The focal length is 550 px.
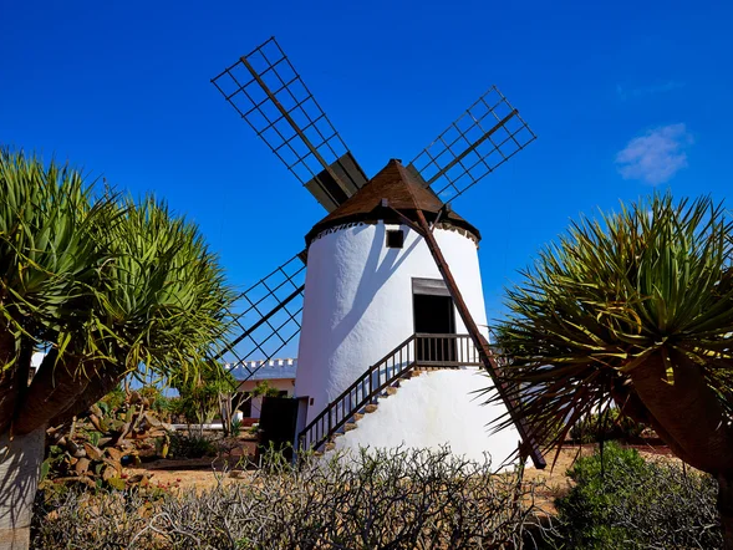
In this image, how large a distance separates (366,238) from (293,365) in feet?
72.9

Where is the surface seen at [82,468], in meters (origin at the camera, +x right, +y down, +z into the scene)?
(-3.88, 2.65, 7.52)

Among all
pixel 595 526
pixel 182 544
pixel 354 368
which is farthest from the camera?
pixel 354 368

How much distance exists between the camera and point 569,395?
11.8ft

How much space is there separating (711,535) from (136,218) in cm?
640

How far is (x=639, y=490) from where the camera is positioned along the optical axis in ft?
22.5

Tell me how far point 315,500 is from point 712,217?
359cm

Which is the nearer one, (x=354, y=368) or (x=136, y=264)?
(x=136, y=264)

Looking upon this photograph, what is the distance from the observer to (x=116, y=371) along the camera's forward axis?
16.5 ft

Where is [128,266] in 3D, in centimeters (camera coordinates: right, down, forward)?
(-199, -7, 460)

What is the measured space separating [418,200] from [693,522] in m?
9.82

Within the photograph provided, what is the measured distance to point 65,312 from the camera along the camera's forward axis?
14.1 ft

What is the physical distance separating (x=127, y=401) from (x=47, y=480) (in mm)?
2329

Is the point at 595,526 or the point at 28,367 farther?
the point at 595,526

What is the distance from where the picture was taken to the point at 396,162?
657 inches

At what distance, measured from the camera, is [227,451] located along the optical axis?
57.7ft

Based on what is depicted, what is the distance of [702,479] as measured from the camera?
22.2 feet

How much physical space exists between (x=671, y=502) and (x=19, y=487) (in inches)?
262

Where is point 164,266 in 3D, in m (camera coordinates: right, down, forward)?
(-1.74, -0.07, 4.76)

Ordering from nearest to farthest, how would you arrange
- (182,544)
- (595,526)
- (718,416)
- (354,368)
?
1. (718,416)
2. (182,544)
3. (595,526)
4. (354,368)

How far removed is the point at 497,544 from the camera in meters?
4.21

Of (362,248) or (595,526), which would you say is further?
(362,248)

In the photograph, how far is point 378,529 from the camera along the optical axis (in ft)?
12.9
